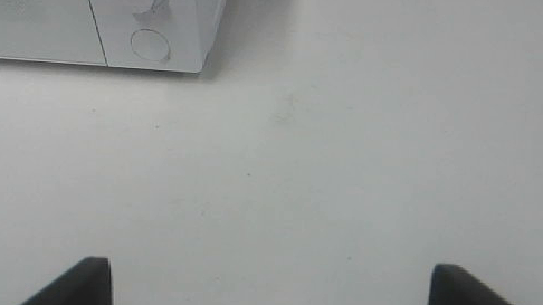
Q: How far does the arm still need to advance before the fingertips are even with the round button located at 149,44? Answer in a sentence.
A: The approach-axis offset between the TCP and the round button located at 149,44 is 16.3 in.
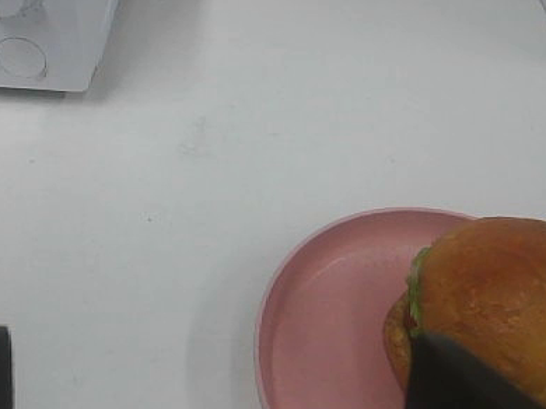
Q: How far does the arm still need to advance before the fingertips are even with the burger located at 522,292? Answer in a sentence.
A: The approach-axis offset between the TCP and the burger located at 522,292 is 6.1 in.
